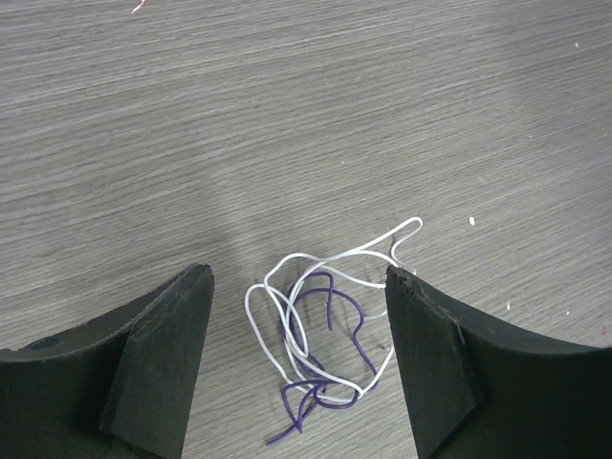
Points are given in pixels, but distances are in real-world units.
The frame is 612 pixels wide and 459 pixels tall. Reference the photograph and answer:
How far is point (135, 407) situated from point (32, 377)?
0.118 ft

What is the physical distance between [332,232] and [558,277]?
167 millimetres

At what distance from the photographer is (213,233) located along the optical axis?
206 mm

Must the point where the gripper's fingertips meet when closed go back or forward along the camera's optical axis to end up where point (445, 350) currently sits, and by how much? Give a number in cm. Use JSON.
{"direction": "back", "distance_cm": 6.0}

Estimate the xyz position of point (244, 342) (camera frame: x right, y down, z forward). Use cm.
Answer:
(-3.4, 6.0, 20.3)

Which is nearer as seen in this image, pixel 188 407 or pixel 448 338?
pixel 448 338

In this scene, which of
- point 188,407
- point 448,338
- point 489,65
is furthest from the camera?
point 489,65

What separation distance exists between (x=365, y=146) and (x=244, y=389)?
15.8 centimetres

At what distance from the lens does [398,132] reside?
240mm

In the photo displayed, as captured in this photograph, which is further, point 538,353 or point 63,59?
point 63,59

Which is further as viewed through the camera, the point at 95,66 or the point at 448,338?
the point at 95,66

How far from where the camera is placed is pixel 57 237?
187mm

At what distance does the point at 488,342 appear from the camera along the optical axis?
0.074 meters

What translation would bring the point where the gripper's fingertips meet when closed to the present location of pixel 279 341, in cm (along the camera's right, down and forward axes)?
(-1.2, 4.3, 5.9)

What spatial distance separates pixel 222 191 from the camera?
0.686ft

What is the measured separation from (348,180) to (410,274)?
107 mm

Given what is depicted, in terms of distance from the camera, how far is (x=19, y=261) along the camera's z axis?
18.2 cm

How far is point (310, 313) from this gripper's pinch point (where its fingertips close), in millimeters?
71

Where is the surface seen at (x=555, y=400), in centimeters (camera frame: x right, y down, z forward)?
(3.5, 2.4, 5.3)

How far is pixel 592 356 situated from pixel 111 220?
0.203 metres

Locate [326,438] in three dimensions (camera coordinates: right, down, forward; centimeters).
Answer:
(1.1, 11.6, 20.8)

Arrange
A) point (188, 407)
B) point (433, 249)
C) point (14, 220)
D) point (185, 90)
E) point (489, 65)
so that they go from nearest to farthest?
point (188, 407), point (14, 220), point (185, 90), point (433, 249), point (489, 65)

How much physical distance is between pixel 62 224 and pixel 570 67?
357mm

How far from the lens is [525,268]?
9.92 inches

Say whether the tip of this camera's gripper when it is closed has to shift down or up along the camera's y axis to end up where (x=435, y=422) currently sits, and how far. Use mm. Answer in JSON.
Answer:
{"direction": "down", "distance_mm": 31}

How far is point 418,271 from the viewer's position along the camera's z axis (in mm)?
233

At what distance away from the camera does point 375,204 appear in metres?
0.231
